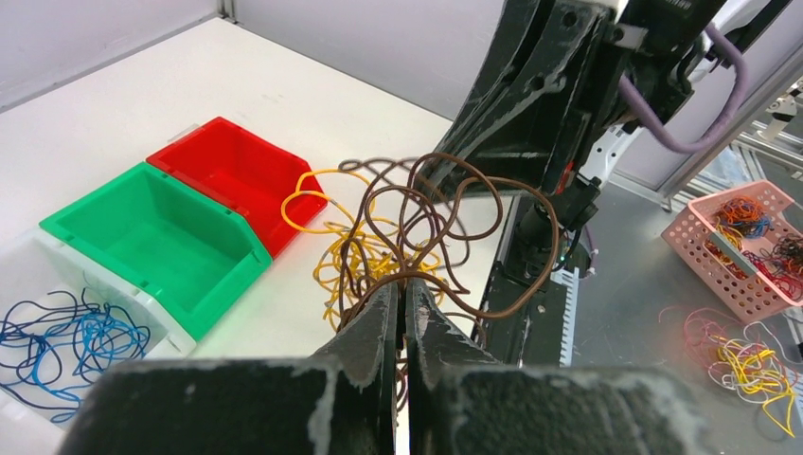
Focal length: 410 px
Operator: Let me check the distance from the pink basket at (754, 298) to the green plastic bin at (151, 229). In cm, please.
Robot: 86.1 centimeters
